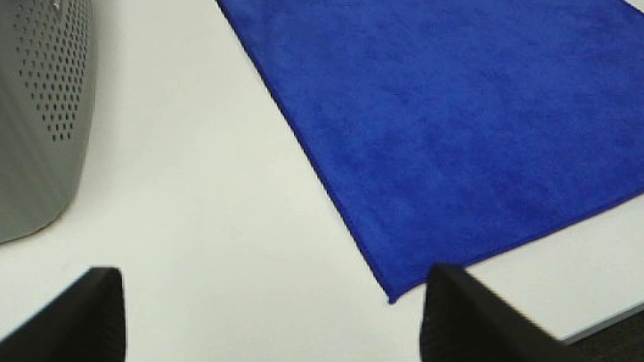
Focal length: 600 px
How far to the side of the end effector does the towel seen at x=459, y=68 lie in centimeters? -> 16.6 right
What's the forward offset of the towel seen at x=459, y=68 from the fingertips along the tool axis in centimeters? Number only. -> 40.4
